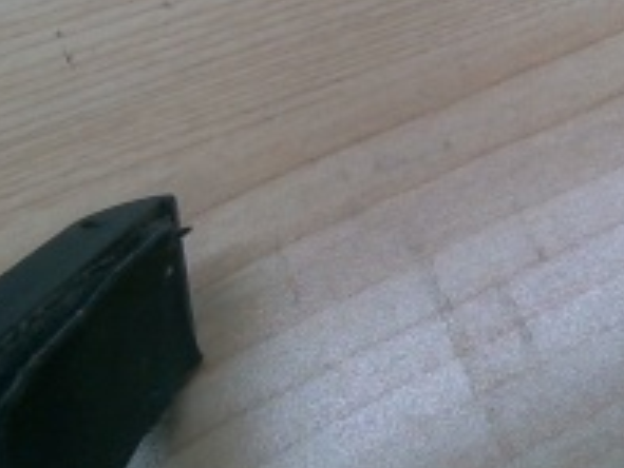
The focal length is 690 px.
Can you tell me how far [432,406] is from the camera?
93 millimetres

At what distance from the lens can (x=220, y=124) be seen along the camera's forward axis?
117mm

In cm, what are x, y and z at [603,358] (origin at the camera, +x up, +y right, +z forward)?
(-1.7, 4.0, 9.0)

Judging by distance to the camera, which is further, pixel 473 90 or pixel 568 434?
pixel 473 90

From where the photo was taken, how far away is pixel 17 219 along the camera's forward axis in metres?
0.116

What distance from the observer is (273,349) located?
0.100m

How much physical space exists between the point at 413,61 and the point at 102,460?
0.075 m

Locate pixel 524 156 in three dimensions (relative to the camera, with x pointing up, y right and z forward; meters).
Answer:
(0.012, 0.033, 0.105)

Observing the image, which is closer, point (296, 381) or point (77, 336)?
point (77, 336)

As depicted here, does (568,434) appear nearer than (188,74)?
Yes

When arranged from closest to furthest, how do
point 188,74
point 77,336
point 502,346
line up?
point 77,336 < point 502,346 < point 188,74

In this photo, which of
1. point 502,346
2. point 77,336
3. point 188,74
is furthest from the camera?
point 188,74

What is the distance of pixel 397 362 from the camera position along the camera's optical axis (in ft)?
0.316

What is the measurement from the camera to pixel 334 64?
0.118 meters

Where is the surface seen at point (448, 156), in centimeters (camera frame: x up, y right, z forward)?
(1.2, 2.2, 10.7)

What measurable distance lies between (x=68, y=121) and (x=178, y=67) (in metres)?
0.020

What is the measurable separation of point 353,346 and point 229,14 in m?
0.065

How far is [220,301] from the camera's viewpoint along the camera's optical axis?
105 millimetres

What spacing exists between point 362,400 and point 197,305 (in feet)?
0.092

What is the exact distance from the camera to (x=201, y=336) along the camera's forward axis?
103mm

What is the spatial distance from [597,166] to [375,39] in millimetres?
44

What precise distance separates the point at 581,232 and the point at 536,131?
1.9 cm

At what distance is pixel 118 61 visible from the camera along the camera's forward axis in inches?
4.95
